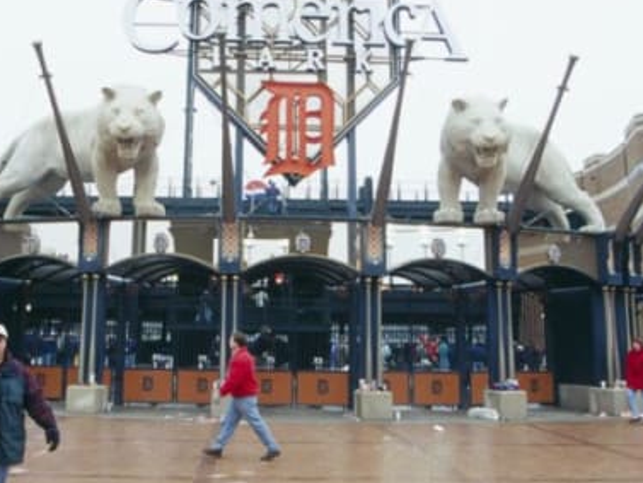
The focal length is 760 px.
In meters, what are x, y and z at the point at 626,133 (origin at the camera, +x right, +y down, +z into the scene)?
(13.98, -4.93, 35.48)

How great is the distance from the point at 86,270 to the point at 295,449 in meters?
7.24

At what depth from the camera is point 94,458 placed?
9631mm

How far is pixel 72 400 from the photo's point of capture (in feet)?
51.1

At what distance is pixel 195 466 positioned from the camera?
9.22 metres

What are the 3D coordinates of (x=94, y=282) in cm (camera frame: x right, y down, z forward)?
(-491, 88, 1619)

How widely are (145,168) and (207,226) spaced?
2528 millimetres

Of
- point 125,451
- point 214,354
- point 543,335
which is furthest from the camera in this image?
point 543,335

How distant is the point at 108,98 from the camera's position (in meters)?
16.8

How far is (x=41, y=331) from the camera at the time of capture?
65.0 ft

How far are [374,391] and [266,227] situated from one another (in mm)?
4095

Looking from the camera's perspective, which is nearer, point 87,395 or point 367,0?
point 87,395

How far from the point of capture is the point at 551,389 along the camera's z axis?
19932mm

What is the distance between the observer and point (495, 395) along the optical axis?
16140 mm

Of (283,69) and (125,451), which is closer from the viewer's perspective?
(125,451)

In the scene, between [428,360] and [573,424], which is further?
[428,360]

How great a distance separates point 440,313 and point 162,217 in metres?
7.96

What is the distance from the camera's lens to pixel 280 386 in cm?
1758

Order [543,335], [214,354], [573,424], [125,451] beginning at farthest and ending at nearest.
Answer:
[543,335] > [214,354] > [573,424] > [125,451]

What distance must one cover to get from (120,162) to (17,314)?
5458 mm

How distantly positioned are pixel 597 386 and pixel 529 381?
2.05 metres

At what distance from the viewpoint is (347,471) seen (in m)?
9.03

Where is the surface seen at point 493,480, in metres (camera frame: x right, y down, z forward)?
(1.93, 2.68, 8.61)
